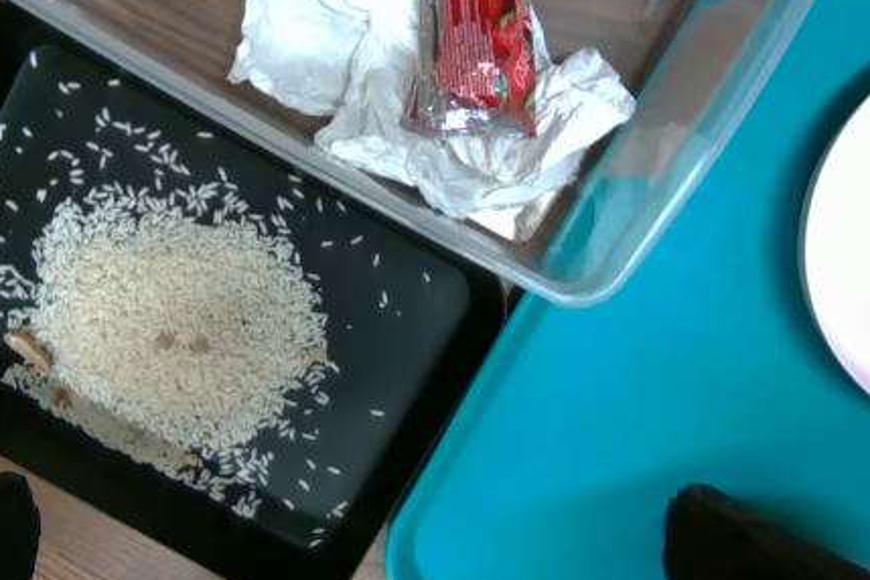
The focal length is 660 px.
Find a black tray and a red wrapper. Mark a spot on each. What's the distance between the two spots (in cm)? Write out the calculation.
Black tray: pixel (297, 576), depth ~ 32.8 cm
Red wrapper: pixel (477, 80), depth ~ 25.7 cm
Gap across the image ~ 24.0 cm
Depth gap = 32.8 - 25.7 = 7.1 cm
Distance = sqrt(gap across the image**2 + depth gap**2) = sqrt(24.0**2 + 7.1**2) = 25.0 cm
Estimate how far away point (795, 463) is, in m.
0.322
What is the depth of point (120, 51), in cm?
24.3
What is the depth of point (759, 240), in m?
0.311
